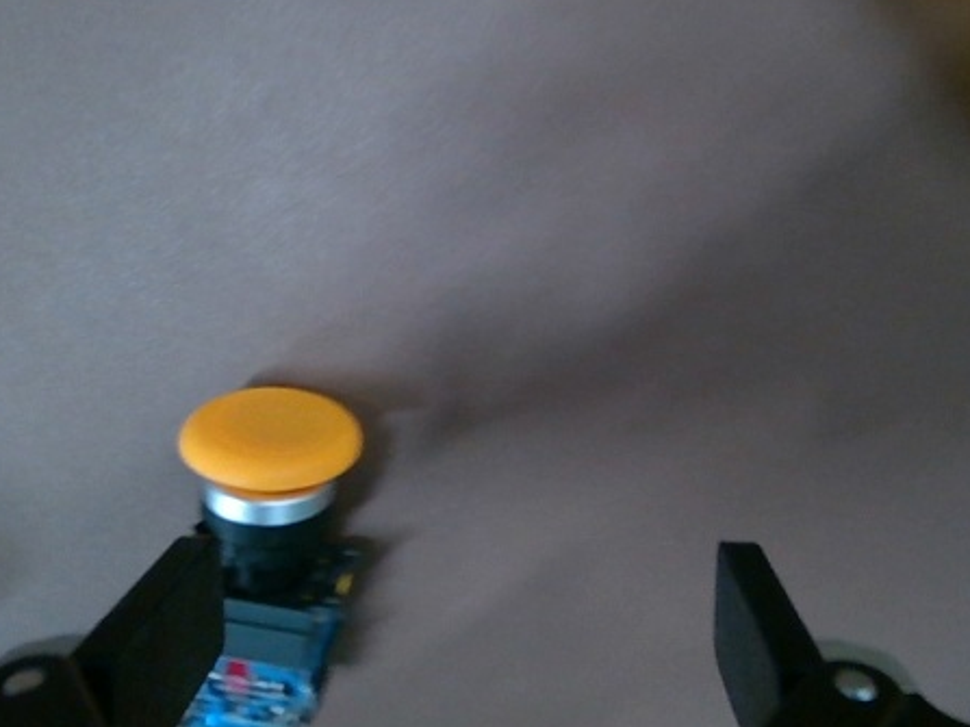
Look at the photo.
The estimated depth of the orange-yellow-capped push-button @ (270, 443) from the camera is 19 cm.
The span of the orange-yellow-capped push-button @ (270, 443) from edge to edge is 4 cm.
